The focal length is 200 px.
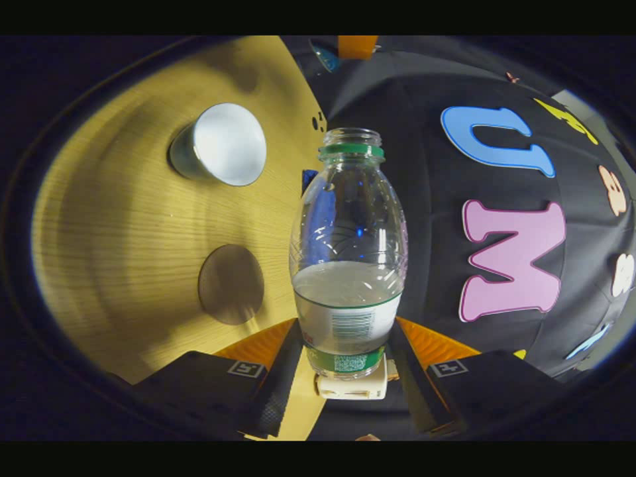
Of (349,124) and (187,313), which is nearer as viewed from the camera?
(187,313)

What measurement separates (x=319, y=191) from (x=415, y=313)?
46.5 cm

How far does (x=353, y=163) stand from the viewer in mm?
94

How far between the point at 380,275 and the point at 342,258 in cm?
2.1

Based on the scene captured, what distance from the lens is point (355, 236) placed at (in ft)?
0.293

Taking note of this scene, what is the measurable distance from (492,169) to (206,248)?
24.06 inches

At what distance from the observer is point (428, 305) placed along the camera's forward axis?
0.405 m

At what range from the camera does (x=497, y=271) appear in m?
0.319

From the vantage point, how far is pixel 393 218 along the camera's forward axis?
9.3 centimetres

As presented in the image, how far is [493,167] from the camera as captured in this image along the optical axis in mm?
324

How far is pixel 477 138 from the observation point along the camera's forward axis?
0.337m

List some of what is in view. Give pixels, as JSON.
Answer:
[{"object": "teacup", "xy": [221, 144]}, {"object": "coaster", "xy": [232, 285]}, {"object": "water bottle", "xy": [348, 246]}]

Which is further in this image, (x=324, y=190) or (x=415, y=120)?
(x=415, y=120)

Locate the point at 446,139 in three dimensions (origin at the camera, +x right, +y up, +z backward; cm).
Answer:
(33.5, 32.6, -39.2)

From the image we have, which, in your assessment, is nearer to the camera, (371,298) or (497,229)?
(371,298)

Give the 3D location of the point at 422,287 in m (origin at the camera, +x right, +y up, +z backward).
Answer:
(0.246, -0.129, -0.417)

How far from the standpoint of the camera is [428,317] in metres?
0.402

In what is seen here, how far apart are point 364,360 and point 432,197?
450 millimetres
